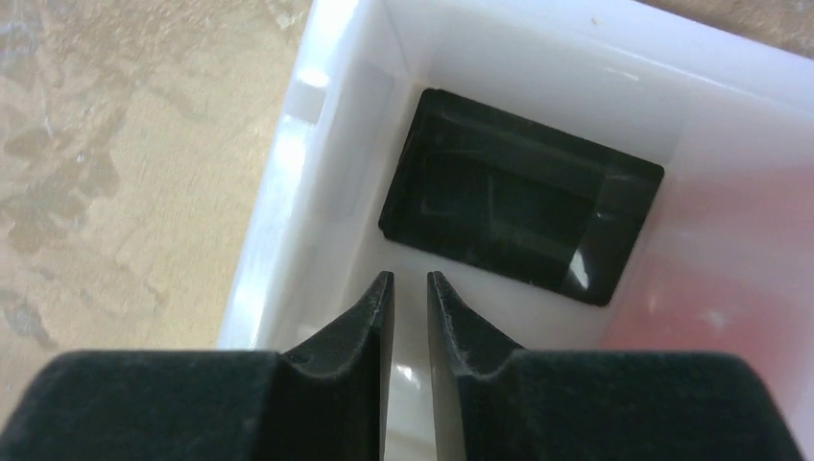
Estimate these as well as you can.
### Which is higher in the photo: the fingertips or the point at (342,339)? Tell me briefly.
The fingertips are higher in the photo.

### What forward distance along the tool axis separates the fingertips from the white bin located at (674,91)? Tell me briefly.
About 4.8 centimetres.

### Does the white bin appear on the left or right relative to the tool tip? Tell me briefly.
My answer: right.

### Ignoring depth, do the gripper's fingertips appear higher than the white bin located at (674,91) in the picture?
No.

